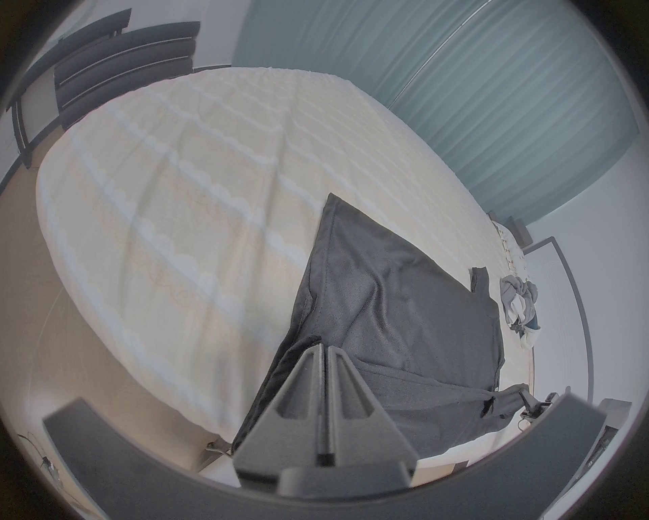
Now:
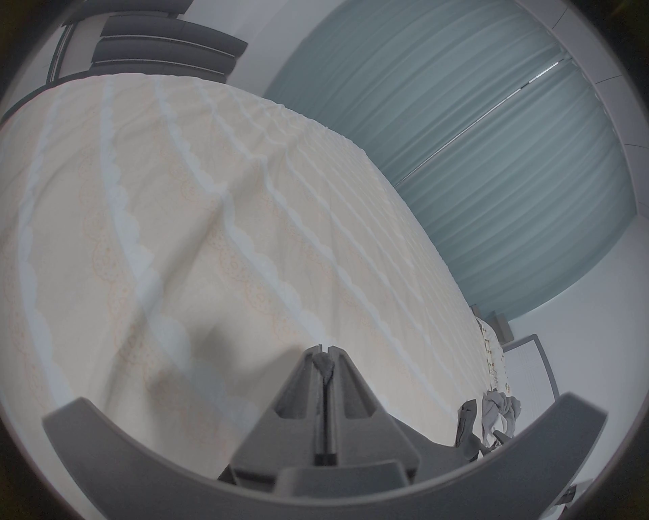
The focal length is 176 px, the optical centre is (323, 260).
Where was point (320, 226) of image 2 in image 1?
[331, 141]
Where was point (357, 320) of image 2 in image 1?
[365, 184]
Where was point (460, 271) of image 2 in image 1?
[470, 179]
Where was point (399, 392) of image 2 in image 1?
[402, 226]
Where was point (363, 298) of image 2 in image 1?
[367, 175]
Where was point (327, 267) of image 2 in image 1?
[341, 159]
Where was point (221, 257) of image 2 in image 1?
[291, 156]
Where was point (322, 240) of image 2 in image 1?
[334, 147]
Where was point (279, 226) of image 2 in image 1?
[309, 142]
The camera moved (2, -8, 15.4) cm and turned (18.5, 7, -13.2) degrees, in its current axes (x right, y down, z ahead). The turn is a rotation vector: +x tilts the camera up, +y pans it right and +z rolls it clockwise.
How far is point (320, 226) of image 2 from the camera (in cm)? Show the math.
In image 1: (331, 141)
Lens distortion: too large to triangulate
Estimated depth: about 21.3 cm
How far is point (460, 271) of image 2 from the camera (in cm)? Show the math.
In image 1: (470, 179)
Lens distortion: too large to triangulate
Estimated depth: about 123.1 cm
